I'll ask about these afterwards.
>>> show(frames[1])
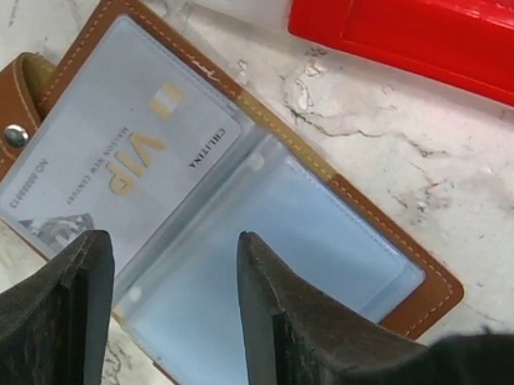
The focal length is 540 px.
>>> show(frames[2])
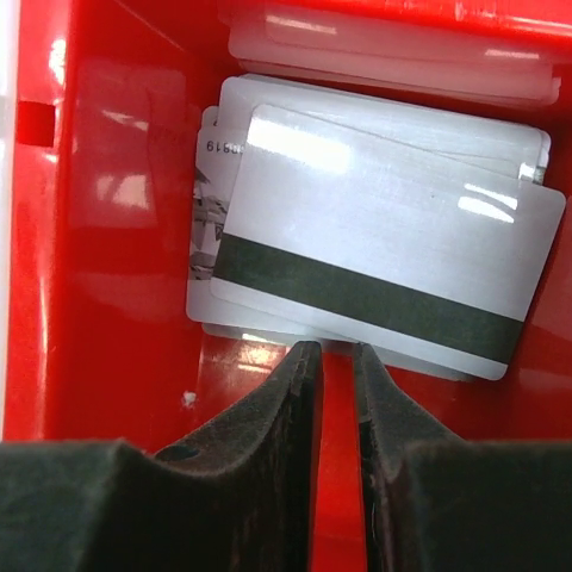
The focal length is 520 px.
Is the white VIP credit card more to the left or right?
Right

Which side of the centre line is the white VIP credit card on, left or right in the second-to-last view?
Left

